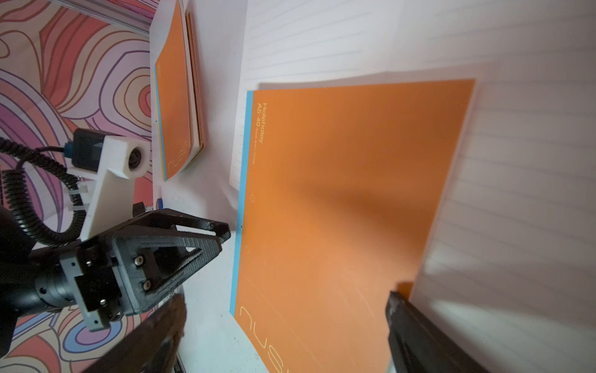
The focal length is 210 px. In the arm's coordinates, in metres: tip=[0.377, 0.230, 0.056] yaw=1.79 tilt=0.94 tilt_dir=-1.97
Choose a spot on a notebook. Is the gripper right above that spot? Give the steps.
Notebook: pixel (503, 288)
Where the gripper would land: (342, 280)
Offset right in the picture ≈ 0.065 m
Offset up in the picture ≈ 0.017 m (measured parallel to the ground, though from here the point appears below the landing spot)
Picture right, in the arm's axes = (cos(yaw), sin(yaw)) = (cos(1.79), sin(1.79)) = (-0.217, 0.976)
Picture up, in the arm's axes = (-sin(yaw), cos(yaw)) = (-0.976, -0.217)
Move = offset right × picture right + offset up × picture up = 0.065 × (-0.217, 0.976) + 0.017 × (-0.976, -0.217) = (-0.031, 0.060) m
New position = tip + move = (0.377, 0.230) + (-0.031, 0.060) = (0.346, 0.290) m
Distance to move = √((-0.031)² + 0.060²) = 0.068 m
Lined up (within 0.02 m)? 0.068 ≥ 0.02, so no
